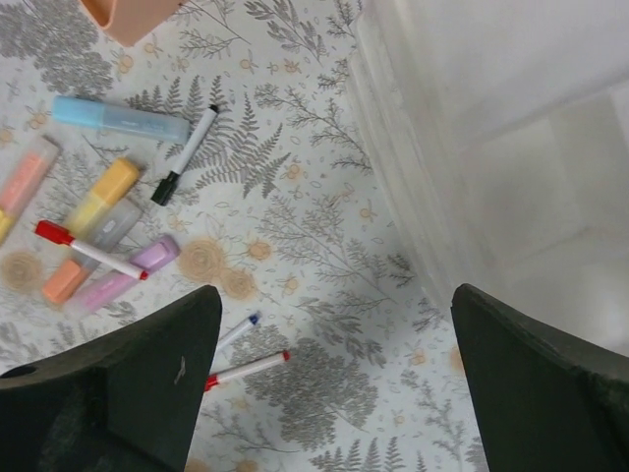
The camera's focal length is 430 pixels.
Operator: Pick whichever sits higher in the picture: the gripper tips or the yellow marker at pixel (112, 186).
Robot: The yellow marker at pixel (112, 186)
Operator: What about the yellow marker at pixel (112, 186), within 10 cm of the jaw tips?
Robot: Nope
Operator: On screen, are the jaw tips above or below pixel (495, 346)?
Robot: Above
